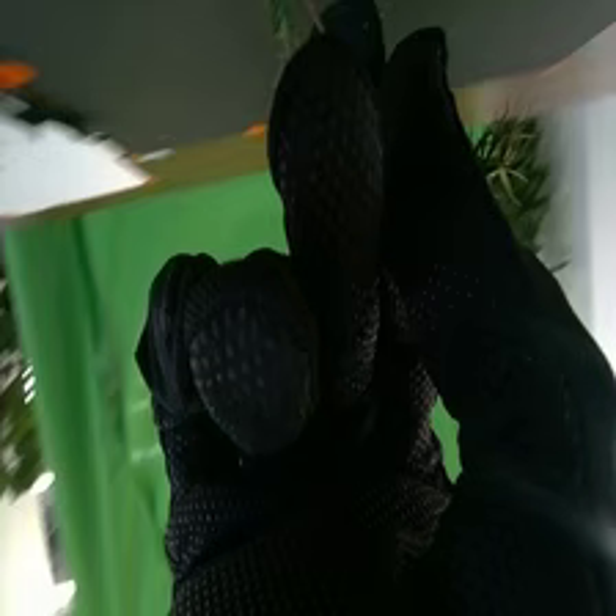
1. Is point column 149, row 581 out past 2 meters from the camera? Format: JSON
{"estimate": false}
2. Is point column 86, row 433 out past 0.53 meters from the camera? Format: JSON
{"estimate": true}
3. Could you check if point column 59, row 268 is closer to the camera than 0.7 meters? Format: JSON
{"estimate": false}
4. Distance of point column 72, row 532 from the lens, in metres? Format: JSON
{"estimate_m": 1.22}
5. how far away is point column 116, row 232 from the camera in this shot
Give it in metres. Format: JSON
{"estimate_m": 1.19}
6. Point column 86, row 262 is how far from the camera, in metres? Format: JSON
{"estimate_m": 1.21}
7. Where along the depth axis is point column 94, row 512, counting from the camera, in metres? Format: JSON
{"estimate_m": 1.24}
